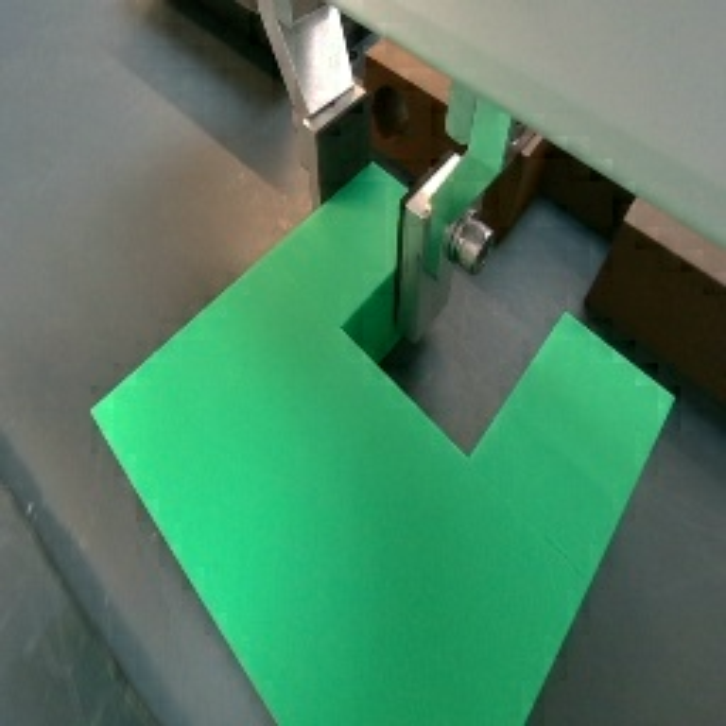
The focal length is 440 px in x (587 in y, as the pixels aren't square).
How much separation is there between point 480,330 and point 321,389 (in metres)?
0.066

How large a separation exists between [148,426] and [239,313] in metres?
0.034

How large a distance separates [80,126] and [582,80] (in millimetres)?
216

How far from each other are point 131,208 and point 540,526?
6.73 inches

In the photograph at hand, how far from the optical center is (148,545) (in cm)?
12.2

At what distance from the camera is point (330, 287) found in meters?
0.133

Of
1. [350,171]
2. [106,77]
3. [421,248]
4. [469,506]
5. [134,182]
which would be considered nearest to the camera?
[469,506]

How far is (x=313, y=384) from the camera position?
4.66 inches

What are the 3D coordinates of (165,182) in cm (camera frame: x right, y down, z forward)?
(-7.9, -5.7, 18.5)

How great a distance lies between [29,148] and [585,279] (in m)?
0.237

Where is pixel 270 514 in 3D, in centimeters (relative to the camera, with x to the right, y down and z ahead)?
(-2.0, 2.7, 10.3)

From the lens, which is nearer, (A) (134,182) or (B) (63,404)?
(B) (63,404)

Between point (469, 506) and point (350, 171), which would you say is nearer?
point (469, 506)

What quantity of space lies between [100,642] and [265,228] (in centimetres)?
11.6

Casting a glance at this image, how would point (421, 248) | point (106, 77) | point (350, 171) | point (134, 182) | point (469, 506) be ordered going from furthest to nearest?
1. point (106, 77)
2. point (134, 182)
3. point (350, 171)
4. point (421, 248)
5. point (469, 506)

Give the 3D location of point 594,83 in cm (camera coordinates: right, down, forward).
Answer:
(3.3, -2.9, 6.0)

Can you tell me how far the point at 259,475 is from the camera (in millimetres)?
107

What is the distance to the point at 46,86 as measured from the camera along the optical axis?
21.3 centimetres

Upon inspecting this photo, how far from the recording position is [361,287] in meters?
0.133

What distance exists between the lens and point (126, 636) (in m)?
0.112

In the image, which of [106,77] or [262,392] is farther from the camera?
[106,77]

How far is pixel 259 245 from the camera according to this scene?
170mm

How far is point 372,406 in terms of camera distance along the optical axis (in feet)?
0.379
